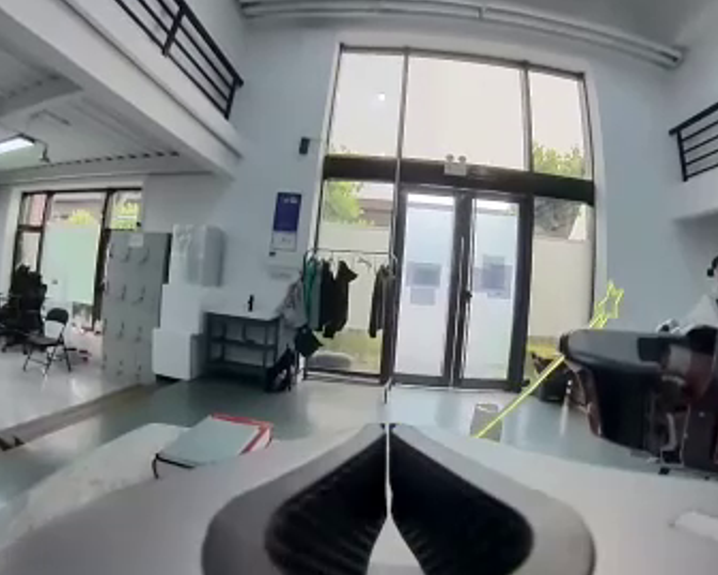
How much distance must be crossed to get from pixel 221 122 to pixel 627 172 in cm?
481.2

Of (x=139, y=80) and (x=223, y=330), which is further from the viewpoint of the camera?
(x=223, y=330)

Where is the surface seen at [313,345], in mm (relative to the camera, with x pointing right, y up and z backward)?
(-493, -620, -3443)

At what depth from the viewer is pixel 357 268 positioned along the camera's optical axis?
3.591m

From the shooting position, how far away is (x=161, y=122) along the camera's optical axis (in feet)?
7.570

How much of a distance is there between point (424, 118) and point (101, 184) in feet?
15.438

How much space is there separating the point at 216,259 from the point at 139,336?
4.041 ft

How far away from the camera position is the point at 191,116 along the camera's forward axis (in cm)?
264.9

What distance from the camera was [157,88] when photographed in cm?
214.5

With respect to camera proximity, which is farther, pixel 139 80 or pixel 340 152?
pixel 340 152

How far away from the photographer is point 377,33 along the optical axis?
3.507m

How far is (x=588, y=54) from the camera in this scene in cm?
314.1

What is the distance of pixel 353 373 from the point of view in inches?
148.81

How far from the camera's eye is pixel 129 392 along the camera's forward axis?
2.916 m

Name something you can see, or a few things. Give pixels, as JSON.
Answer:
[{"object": "stick", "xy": [543, 373]}]

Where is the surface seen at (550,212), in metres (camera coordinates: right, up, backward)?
(2.337, 0.903, -3.500)

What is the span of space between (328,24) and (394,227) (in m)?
2.954
